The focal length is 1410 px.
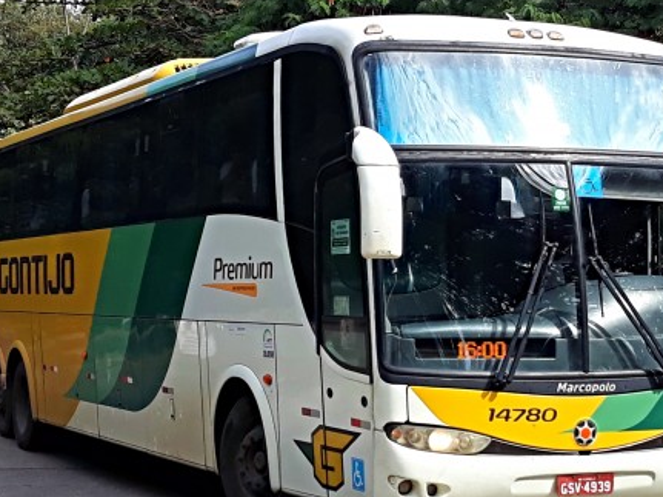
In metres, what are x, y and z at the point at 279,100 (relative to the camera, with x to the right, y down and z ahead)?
(-0.37, -1.05, 10.03)

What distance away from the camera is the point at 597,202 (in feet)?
29.3

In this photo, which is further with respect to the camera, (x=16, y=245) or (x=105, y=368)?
(x=16, y=245)

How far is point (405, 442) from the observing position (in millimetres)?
8386

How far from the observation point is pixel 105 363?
13.5 metres

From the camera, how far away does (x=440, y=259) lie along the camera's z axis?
8.60m

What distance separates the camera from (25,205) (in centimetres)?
1604

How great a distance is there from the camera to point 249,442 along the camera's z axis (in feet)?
34.2

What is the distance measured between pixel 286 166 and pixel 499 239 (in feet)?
6.01

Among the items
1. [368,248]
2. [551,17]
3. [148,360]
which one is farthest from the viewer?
[551,17]

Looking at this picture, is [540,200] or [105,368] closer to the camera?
[540,200]

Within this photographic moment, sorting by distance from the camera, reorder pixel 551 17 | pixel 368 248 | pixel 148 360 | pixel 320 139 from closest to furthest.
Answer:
pixel 368 248, pixel 320 139, pixel 148 360, pixel 551 17

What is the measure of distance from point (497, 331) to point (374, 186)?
132 centimetres

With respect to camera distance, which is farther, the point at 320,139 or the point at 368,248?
the point at 320,139

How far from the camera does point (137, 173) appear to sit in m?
12.6

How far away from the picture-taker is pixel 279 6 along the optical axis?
18532 millimetres

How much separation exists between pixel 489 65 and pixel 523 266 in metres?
1.40

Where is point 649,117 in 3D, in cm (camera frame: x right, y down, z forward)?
(214, -88, 943)

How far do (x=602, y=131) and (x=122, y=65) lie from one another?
706 inches

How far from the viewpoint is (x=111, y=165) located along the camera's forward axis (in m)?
13.3

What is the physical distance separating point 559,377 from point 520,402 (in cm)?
29

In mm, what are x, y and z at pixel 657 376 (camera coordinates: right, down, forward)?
(2053, 804, 8844)

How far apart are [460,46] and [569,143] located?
3.11 ft
